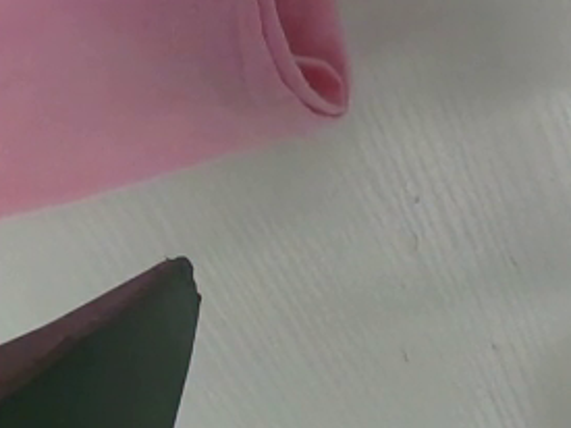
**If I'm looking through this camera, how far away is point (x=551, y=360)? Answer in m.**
About 0.244 meters from the camera.

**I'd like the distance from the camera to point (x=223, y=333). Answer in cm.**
Roughly 25.9 centimeters.

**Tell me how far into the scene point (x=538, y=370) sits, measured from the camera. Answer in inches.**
It's about 9.7 inches away.

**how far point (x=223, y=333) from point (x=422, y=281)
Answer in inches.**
Estimated: 2.5 inches.

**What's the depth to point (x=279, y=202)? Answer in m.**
0.237 meters or so.

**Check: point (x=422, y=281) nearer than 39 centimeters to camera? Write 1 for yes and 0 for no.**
1

